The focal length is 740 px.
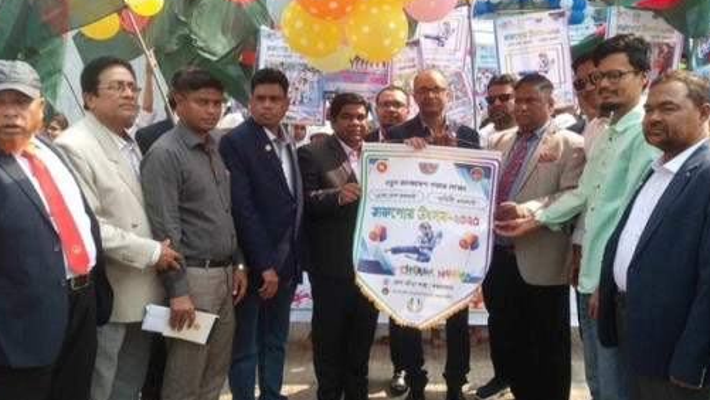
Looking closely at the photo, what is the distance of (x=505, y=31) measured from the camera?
5517 millimetres

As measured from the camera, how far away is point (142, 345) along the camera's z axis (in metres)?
3.47

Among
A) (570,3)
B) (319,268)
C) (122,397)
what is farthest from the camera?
(570,3)

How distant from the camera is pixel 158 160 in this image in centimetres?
337

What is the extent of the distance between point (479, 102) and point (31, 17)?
13.5 ft

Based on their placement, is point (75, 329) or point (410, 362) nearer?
point (75, 329)

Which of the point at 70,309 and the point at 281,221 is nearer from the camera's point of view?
the point at 70,309

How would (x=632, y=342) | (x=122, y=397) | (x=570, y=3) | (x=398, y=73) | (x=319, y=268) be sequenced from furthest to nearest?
1. (x=570, y=3)
2. (x=398, y=73)
3. (x=319, y=268)
4. (x=122, y=397)
5. (x=632, y=342)

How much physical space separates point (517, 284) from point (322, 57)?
1782mm

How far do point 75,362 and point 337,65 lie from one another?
2.46m

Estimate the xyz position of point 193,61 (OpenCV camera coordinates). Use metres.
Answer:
(-1.48, -1.27, 6.85)

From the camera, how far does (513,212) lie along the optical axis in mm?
3813

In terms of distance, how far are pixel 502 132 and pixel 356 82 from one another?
122cm

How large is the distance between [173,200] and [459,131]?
5.68 ft

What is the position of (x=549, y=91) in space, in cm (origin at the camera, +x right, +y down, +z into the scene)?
(107, -60, 406)

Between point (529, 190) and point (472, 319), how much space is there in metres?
2.04

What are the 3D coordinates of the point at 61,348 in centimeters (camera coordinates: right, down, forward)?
(-114, 58, 292)

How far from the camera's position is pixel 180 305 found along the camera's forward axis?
333 centimetres

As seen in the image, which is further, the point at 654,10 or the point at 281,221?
the point at 654,10

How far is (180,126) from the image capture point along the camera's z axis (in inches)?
140

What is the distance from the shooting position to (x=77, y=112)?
9927mm

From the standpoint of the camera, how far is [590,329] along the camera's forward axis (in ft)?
11.8

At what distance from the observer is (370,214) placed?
3888 millimetres
